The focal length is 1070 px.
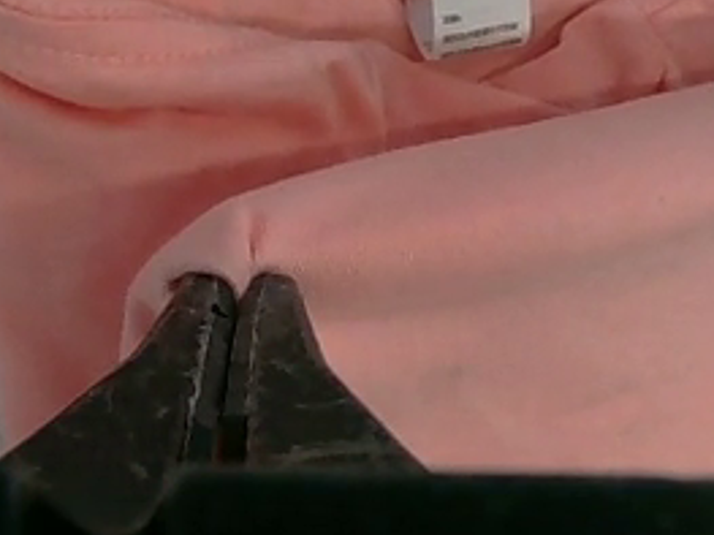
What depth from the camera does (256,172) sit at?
8.20 inches

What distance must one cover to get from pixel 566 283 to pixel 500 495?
0.196 m

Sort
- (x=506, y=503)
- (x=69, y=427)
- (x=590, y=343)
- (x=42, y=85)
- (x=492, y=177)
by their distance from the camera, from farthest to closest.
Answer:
1. (x=590, y=343)
2. (x=492, y=177)
3. (x=42, y=85)
4. (x=69, y=427)
5. (x=506, y=503)

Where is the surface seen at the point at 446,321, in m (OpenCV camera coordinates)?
(0.018, 0.011, 0.217)

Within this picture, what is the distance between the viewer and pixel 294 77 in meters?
0.204

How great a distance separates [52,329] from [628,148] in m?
0.122

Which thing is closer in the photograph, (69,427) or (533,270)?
(69,427)

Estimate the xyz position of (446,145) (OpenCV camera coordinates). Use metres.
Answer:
(0.018, -0.024, 0.213)

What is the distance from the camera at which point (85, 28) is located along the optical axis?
0.180 metres

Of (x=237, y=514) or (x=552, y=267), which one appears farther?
(x=552, y=267)

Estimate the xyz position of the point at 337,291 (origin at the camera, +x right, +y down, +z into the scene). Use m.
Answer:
(-0.004, 0.004, 0.192)

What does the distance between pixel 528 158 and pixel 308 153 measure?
0.144ft

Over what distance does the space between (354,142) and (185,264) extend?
0.191 feet

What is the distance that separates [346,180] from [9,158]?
61 millimetres

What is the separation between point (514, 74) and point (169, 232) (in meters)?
0.090

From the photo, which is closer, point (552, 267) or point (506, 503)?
point (506, 503)

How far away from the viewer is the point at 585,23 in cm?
24.8

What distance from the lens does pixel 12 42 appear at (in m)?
0.177

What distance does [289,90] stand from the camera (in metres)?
0.204

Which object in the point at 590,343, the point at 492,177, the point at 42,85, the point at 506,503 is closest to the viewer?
the point at 506,503

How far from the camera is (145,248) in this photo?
0.201 m

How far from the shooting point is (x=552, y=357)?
9.30 inches

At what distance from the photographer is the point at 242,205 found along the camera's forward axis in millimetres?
183
